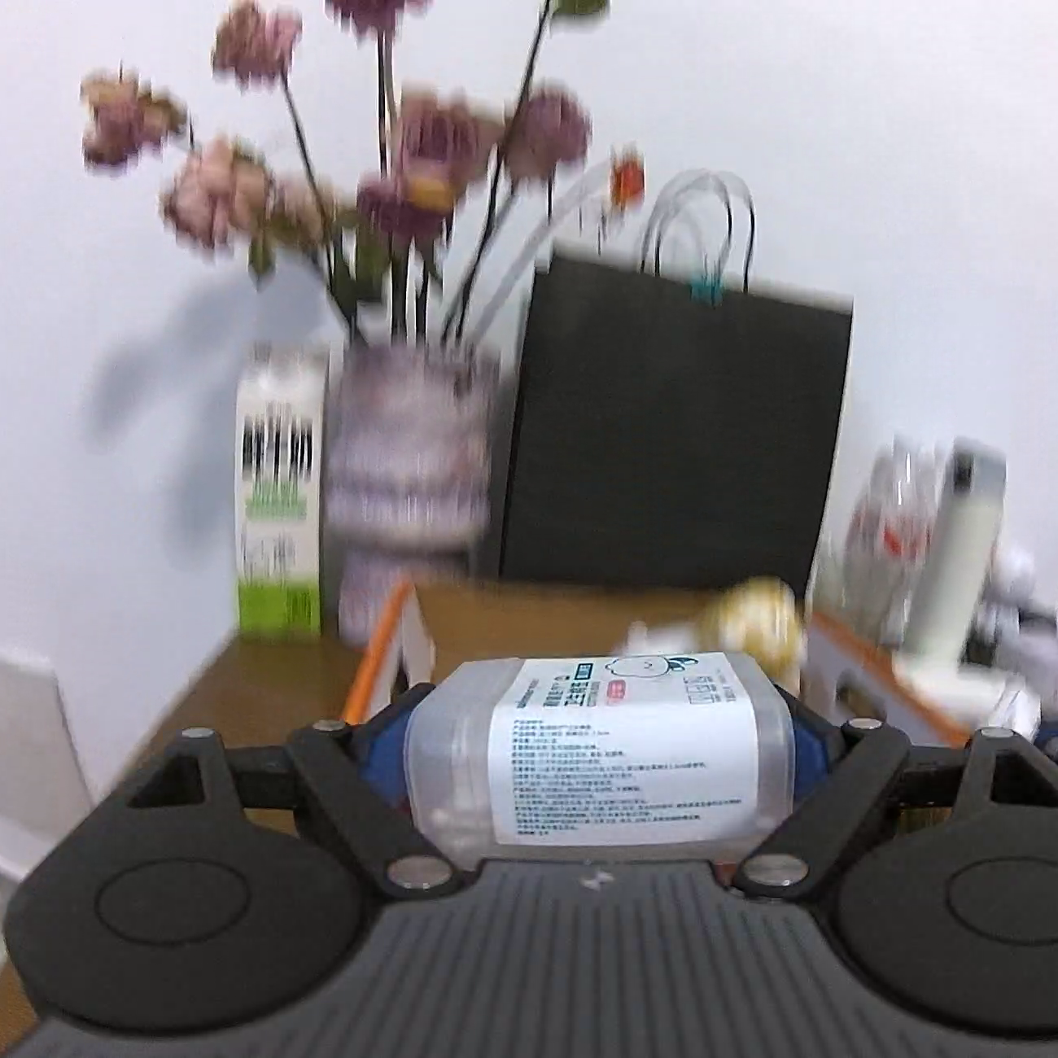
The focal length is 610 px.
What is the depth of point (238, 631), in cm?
45.1
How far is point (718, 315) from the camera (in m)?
0.448
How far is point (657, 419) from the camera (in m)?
0.458
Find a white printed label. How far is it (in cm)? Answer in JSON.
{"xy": [603, 751], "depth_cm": 9.7}
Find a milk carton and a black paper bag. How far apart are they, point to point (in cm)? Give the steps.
Milk carton: at (281, 387), depth ≈ 41.3 cm
Black paper bag: at (679, 413), depth ≈ 46.0 cm
Difference across the image ≈ 30.8 cm
Depth difference = 46.0 − 41.3 = 4.7 cm
Distance = √(difference across the image² + depth difference²) = √(30.8² + 4.7²) = 31.2 cm
